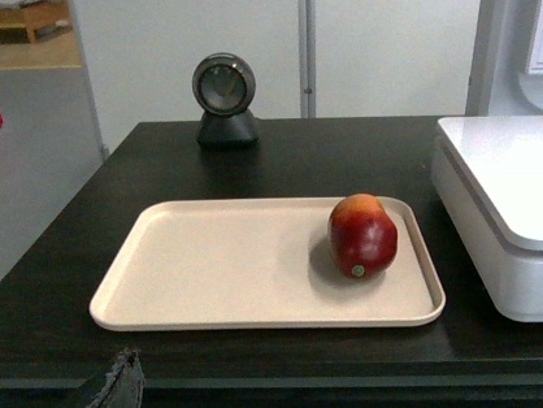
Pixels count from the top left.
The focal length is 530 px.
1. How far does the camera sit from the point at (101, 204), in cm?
64.9 centimetres.
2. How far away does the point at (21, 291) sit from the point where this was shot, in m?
0.493 metres.
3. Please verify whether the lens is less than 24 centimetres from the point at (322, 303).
No.
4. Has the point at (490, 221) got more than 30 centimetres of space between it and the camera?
Yes.
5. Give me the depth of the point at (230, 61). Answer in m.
0.756 metres.
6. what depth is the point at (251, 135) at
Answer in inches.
31.2 inches.
